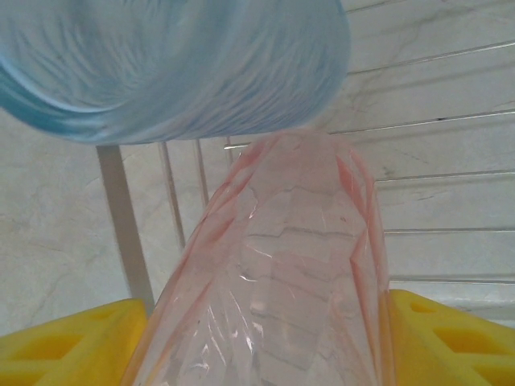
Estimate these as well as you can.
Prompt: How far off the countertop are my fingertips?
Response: The drop is 0.132 metres.

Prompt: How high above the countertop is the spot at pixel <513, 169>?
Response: Its height is 0.000 metres.

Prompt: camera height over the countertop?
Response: It's 0.210 metres up.

